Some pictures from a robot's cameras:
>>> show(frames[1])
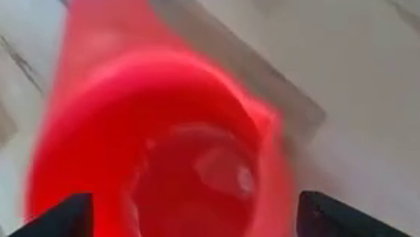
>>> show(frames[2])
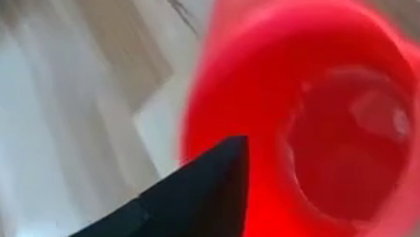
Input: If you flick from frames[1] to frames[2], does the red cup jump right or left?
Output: right
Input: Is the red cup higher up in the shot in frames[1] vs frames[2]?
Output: no
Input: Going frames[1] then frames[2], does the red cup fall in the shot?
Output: no
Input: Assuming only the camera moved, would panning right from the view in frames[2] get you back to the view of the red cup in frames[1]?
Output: yes
